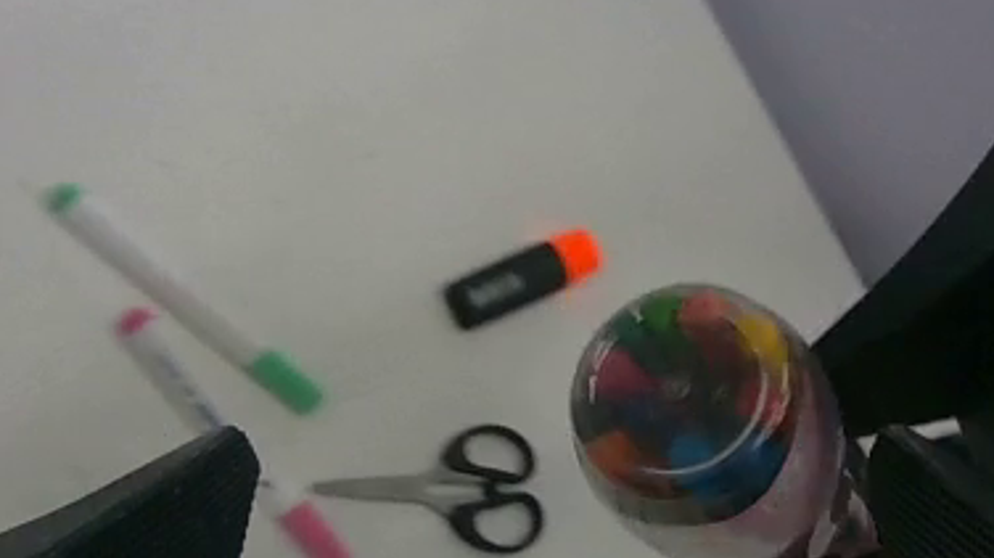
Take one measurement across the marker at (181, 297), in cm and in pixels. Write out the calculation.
True span: about 12.4 cm
Edges: (51, 191), (315, 406)
Apparent span = sqrt((315 - 51)^2 + (406 - 191)^2) = 340 px
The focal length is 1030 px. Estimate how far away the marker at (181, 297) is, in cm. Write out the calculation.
Distance from the camera = focal length * true span / apparent span = 1030 * 12.4 / 340 = 37.6 cm
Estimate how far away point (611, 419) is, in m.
0.18
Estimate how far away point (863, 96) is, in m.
0.81
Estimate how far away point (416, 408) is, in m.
0.46
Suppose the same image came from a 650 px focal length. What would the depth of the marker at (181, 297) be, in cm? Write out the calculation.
Distance from the camera = focal length * true span / apparent span = 650 * 12.4 / 340 = 23.7 cm
